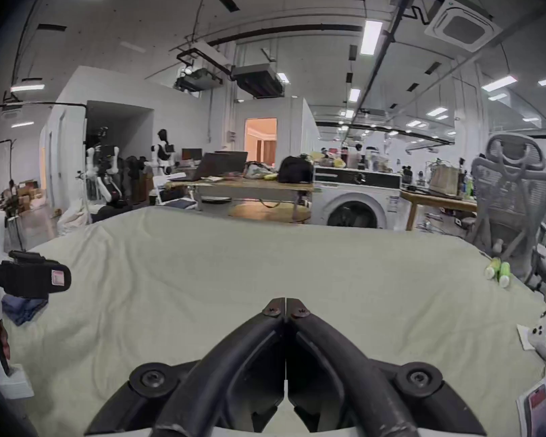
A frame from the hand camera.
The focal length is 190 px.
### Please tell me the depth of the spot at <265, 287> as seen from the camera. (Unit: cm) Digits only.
42.6

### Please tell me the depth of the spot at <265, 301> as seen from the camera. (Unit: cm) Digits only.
37.7

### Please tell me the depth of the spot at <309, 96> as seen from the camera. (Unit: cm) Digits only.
618.5

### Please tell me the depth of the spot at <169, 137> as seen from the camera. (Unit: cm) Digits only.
438.1

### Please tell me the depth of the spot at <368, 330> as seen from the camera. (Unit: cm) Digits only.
28.6

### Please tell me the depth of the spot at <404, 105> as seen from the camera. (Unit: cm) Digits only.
555.4

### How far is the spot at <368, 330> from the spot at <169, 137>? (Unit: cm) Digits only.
557.0

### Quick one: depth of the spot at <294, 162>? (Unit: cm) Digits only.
116.7

